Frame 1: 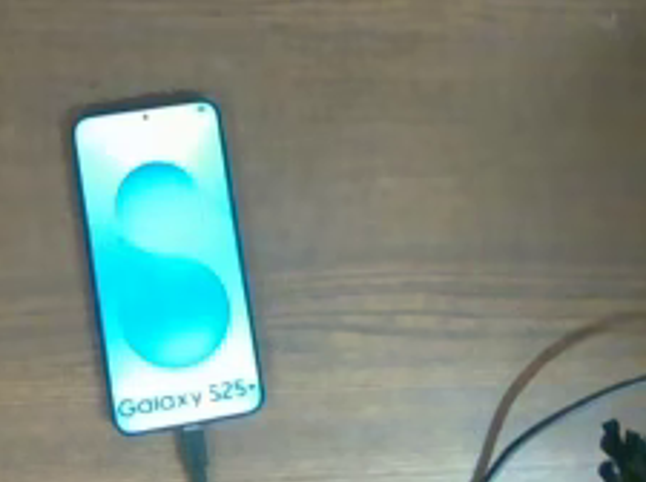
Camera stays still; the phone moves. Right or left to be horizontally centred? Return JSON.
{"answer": "right"}
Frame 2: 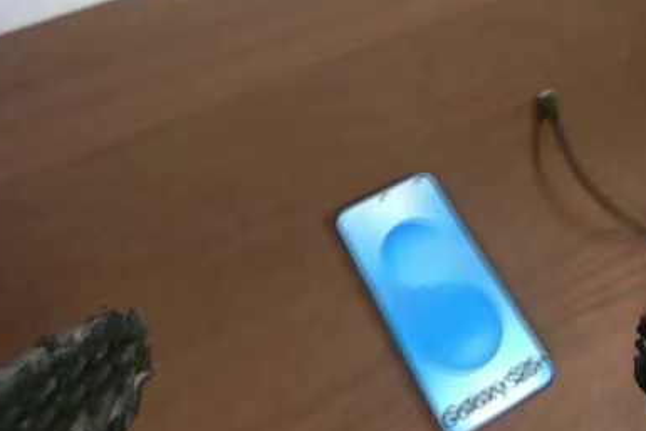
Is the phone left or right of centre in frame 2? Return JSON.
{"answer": "right"}
